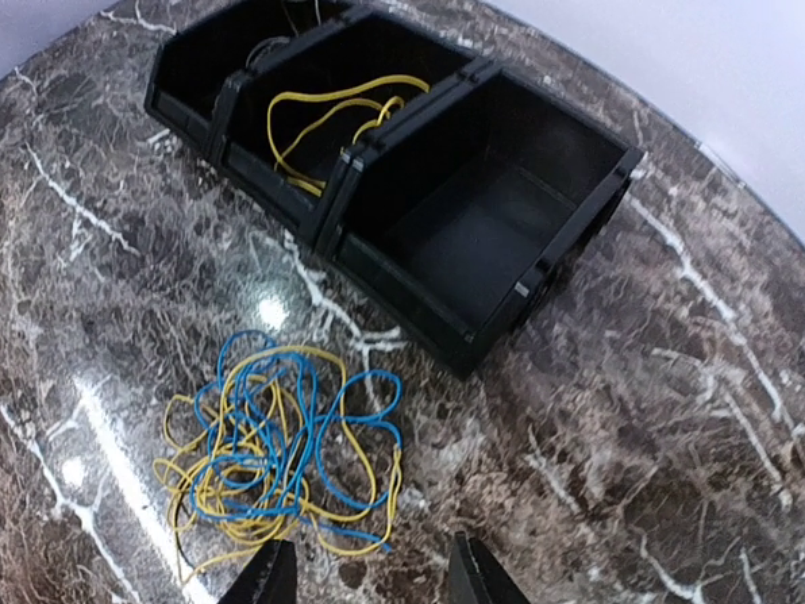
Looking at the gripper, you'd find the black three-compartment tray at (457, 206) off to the right in this shot.
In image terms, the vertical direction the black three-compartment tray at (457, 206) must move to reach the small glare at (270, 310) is down.
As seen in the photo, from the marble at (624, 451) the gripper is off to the left.
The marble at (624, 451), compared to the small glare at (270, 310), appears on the right side in the image.
